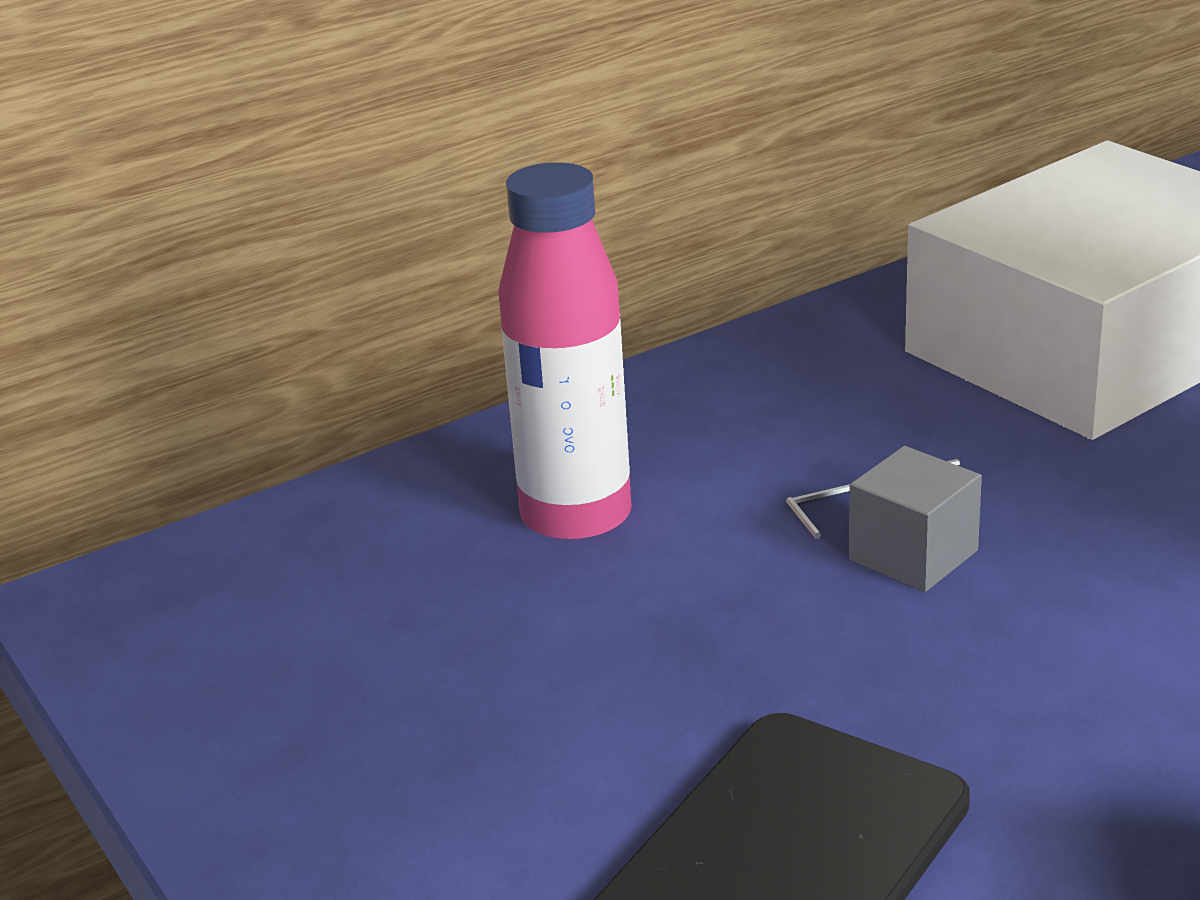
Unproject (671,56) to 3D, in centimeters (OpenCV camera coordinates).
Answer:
(4.4, -24.1, 118.3)

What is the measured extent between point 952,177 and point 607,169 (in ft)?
0.97

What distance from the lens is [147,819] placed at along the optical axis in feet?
1.96

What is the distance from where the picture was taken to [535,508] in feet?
2.35

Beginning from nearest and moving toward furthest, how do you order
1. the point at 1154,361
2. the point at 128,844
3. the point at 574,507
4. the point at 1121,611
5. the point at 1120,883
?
the point at 1120,883, the point at 128,844, the point at 1121,611, the point at 574,507, the point at 1154,361

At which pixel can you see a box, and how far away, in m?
(1066, 288), 0.733 m

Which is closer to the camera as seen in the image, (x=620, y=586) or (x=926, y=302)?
(x=620, y=586)

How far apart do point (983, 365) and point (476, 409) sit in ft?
1.60

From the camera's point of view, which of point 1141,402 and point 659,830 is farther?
point 1141,402

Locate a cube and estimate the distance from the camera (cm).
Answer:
[914, 517], 66.1 cm

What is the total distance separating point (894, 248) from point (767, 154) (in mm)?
149

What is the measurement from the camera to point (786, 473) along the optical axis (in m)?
0.74

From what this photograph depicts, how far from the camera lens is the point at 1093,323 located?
72.8 cm

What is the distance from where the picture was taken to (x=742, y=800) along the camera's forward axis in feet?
1.89

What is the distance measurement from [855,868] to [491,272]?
2.237ft

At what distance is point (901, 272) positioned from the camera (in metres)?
0.89

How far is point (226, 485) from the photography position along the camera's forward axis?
1135 millimetres

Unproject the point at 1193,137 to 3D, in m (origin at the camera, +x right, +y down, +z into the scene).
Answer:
(0.456, -0.240, 1.485)

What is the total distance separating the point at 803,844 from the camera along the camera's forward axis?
55.8 cm
